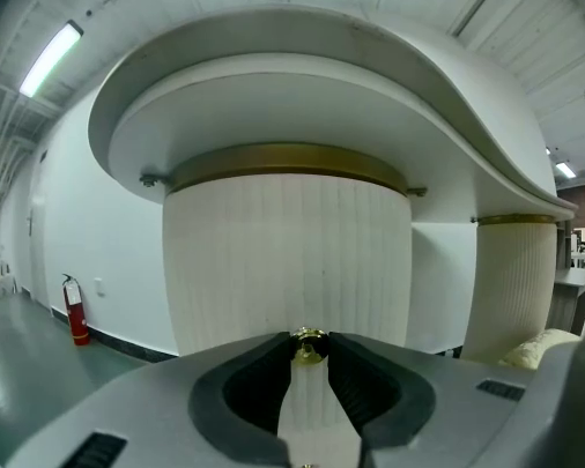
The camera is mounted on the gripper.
[request] How far off is the spot at (306, 350) from whoever took this picture? In millimeters, please.
[reply] 91 mm
[request] Depth reading at the ribbed cream pedestal at (282, 251)? In millimeters, please.
[reply] 114 mm
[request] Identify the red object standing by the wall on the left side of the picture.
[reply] It is a fire extinguisher.
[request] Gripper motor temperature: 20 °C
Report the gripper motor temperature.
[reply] The gripper motor temperature is 20 °C.
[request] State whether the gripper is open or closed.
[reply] The gripper is partly closed, with its fingertips close together around a small object.
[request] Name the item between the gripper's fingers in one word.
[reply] Knob
[request] Depth estimate for the spot at (310, 183), please. In millimeters, please.
[reply] 116 mm
